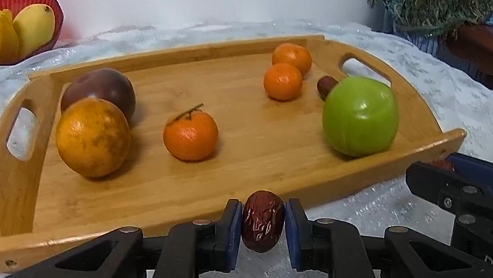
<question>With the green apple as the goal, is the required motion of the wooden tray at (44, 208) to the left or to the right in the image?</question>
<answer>Right</answer>
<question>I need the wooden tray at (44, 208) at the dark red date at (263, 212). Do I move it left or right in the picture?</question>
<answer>Right</answer>
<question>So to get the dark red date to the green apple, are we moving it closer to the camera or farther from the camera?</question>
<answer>Farther</answer>
